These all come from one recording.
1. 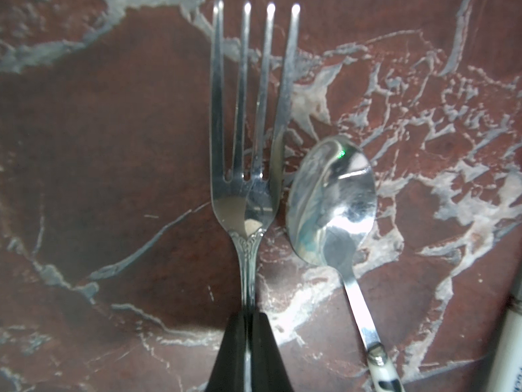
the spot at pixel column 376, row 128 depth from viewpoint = 9 centimeters.
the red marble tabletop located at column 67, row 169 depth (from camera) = 7 centimeters.
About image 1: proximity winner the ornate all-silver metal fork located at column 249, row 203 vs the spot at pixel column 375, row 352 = The ornate all-silver metal fork located at column 249, row 203.
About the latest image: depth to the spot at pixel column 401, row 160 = 10 centimeters.
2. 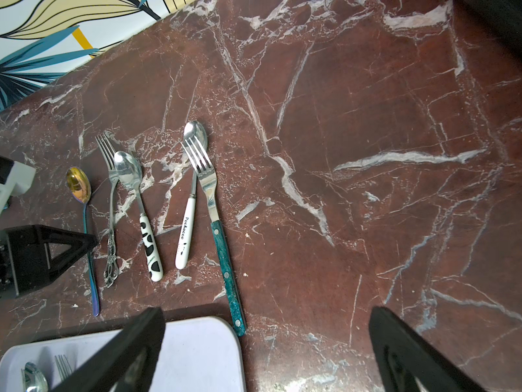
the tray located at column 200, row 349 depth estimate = 24 centimeters.
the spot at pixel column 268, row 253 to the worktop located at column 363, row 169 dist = 13 centimeters.
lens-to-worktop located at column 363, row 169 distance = 23 centimeters.
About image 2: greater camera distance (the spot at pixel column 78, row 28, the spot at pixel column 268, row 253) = The spot at pixel column 78, row 28.
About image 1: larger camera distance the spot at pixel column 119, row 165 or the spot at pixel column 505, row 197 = The spot at pixel column 505, row 197.
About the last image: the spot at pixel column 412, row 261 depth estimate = 20 centimeters.
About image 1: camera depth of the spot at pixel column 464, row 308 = 12 centimeters.
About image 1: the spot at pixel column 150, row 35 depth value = 7 centimeters.
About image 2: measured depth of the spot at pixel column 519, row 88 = 19 centimeters.
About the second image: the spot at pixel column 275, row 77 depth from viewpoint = 28 centimeters.
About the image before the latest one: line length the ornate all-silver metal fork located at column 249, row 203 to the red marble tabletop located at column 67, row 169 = 7 centimeters.
